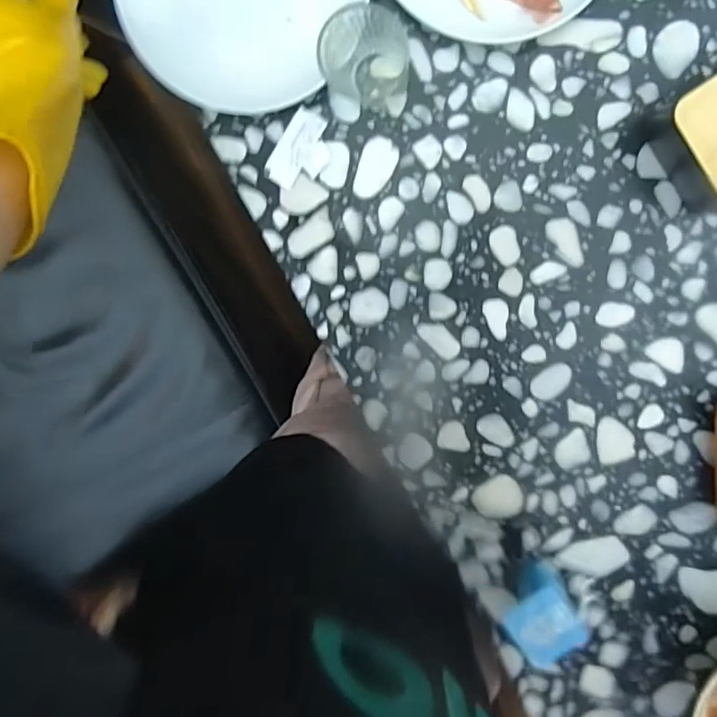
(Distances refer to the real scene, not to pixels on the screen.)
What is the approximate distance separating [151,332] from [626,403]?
0.639m

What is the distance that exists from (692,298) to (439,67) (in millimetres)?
319

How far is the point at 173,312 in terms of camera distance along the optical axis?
84.1cm

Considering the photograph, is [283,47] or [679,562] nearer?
[283,47]

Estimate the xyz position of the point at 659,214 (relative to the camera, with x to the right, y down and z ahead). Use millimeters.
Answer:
(279, -133, 474)

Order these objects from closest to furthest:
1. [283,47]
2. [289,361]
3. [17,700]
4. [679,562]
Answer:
1. [17,700]
2. [283,47]
3. [679,562]
4. [289,361]

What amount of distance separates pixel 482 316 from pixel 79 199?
605 millimetres

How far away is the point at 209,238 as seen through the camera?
2.714ft

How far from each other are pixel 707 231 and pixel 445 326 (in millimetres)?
260

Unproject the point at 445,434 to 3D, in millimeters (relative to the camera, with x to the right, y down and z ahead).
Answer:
(89, 73, 563)

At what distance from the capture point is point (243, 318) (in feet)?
2.785

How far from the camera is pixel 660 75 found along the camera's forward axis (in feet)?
1.436

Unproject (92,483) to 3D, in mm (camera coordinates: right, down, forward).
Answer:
(-363, 166, 866)

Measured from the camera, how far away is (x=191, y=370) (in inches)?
33.89

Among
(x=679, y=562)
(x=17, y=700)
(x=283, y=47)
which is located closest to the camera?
(x=17, y=700)

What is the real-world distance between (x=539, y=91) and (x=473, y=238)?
0.145m

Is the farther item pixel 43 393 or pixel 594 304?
pixel 43 393

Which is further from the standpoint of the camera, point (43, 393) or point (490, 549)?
point (43, 393)

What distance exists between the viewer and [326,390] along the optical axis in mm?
767

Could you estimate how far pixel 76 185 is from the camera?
802 mm

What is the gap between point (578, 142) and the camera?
468mm

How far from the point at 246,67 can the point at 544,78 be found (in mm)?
272

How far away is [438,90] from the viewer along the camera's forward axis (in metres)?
0.478
